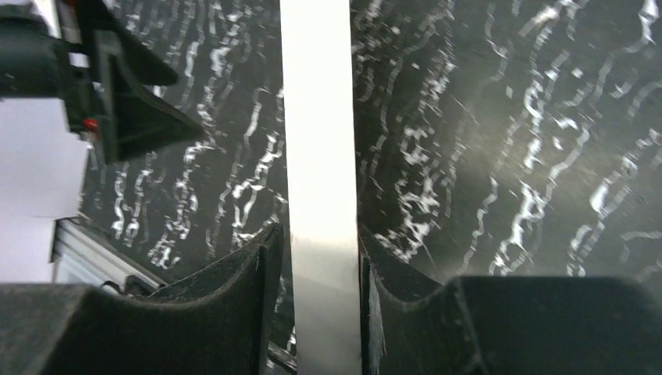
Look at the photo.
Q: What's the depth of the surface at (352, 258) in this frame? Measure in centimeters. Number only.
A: 13.3
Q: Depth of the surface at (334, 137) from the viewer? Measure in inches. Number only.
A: 5.4
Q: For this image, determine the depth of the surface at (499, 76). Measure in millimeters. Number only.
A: 348
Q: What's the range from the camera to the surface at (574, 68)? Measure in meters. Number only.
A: 0.322
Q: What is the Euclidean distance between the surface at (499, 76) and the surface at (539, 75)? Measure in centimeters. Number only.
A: 3.7
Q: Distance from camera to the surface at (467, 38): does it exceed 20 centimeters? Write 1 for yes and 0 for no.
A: 1
